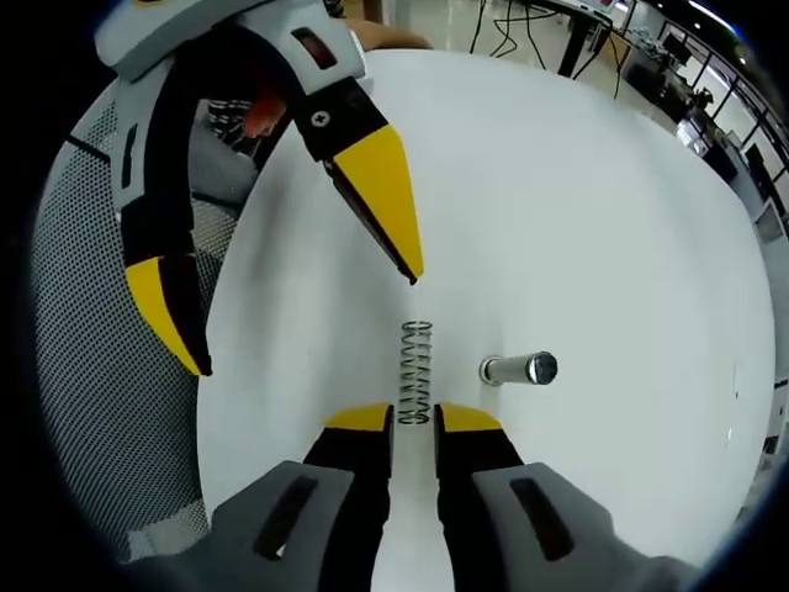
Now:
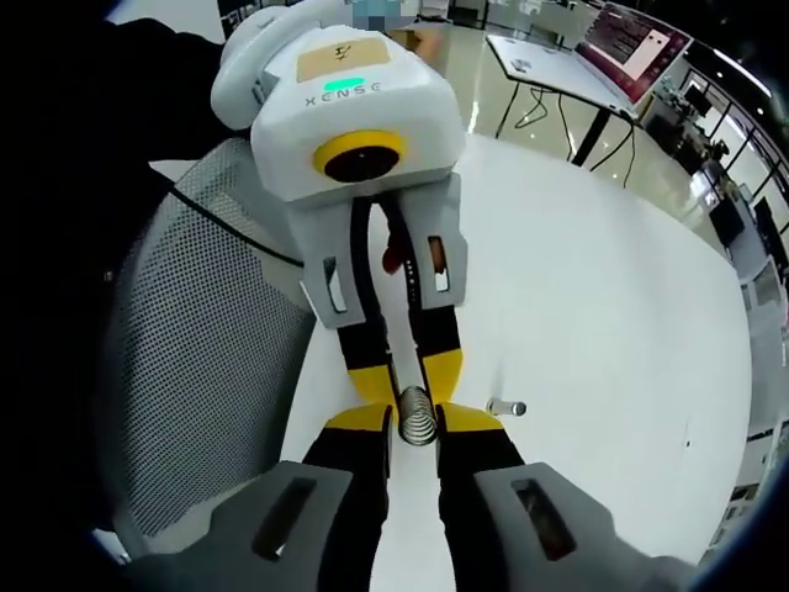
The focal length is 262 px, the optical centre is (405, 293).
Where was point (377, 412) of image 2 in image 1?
on the gripper
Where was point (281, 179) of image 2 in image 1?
moved
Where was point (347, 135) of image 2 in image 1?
out of view
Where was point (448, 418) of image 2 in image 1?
on the gripper
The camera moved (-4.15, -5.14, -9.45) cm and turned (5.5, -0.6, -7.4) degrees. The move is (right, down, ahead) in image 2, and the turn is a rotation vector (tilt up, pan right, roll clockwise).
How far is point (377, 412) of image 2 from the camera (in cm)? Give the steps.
Same point in image 1: it moves with the camera, so can't triangulate
Estimated depth: about 9.7 cm
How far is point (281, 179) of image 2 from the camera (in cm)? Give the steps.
Same point in image 1: it moved, so can't triangulate
Estimated depth: about 6.8 cm
